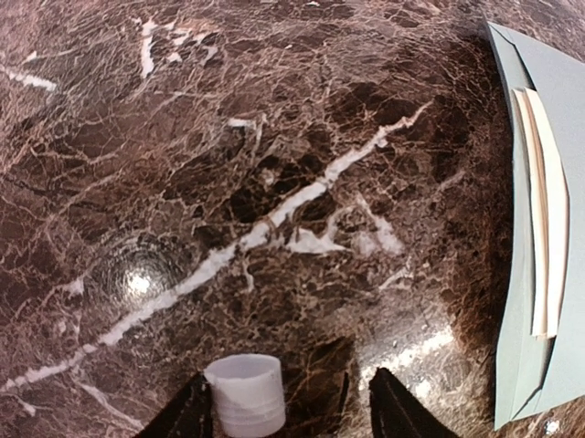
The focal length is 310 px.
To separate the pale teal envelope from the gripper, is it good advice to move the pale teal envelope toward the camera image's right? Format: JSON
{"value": "yes"}

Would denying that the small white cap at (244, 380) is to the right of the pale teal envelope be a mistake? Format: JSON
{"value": "no"}

